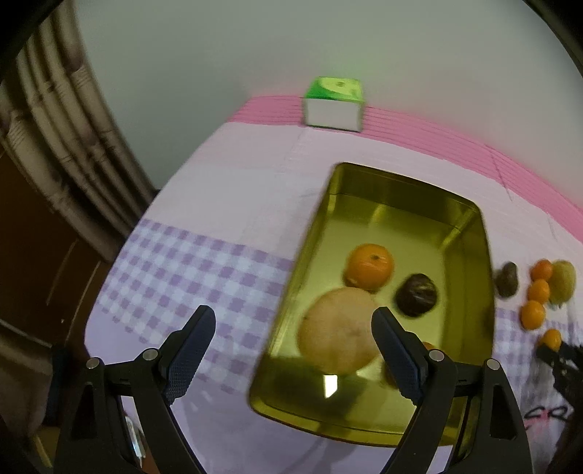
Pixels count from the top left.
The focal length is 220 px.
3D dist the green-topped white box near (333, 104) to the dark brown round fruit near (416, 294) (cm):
30.0
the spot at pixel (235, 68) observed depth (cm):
38.2
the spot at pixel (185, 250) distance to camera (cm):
23.0
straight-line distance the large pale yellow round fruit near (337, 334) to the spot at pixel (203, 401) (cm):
13.4
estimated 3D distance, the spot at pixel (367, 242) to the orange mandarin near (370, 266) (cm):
5.3
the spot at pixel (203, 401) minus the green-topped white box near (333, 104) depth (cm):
-14.9
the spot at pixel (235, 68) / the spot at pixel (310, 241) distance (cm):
47.5
